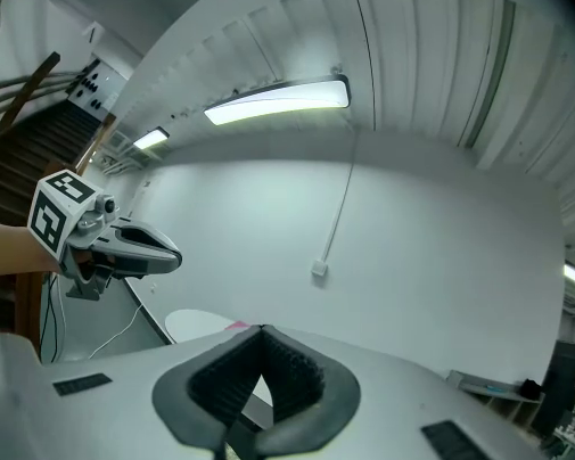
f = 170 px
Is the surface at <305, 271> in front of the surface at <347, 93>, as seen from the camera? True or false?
False.
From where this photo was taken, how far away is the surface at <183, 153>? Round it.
2.3 m.
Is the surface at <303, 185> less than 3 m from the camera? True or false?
True.
